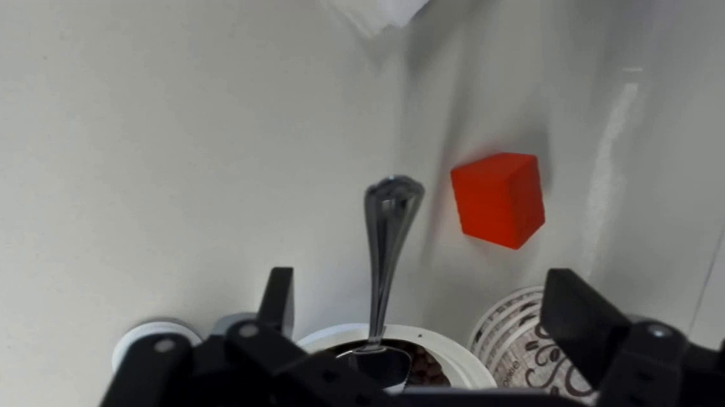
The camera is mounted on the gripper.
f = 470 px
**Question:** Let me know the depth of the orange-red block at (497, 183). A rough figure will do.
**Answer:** 23 cm

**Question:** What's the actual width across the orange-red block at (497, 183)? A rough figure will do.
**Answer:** 4 cm

